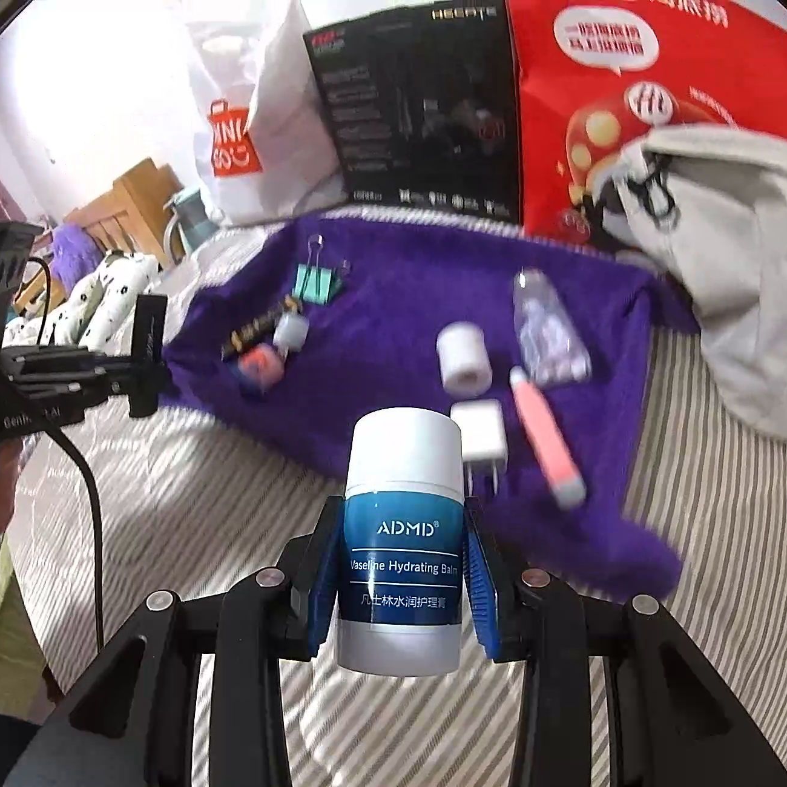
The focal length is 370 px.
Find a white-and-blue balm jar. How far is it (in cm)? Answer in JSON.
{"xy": [403, 533], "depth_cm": 9.1}
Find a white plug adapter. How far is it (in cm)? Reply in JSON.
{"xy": [480, 433], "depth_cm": 18.0}
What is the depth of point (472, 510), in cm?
10.5
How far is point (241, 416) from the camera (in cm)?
21.0
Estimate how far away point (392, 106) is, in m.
0.270
